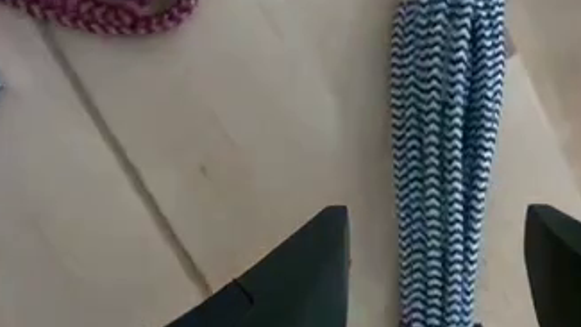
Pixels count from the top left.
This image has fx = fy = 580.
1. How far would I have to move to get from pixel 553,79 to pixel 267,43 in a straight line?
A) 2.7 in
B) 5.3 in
A) 2.7 in
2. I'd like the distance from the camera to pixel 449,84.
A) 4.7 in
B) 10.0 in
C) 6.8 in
A) 4.7 in
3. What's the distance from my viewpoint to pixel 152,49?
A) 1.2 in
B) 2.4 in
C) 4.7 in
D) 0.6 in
C) 4.7 in
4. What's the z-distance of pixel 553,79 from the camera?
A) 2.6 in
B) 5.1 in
B) 5.1 in
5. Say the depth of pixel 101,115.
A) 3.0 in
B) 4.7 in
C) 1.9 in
B) 4.7 in
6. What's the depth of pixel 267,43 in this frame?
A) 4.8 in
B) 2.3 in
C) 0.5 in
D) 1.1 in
A) 4.8 in
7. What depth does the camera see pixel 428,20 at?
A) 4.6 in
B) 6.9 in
A) 4.6 in
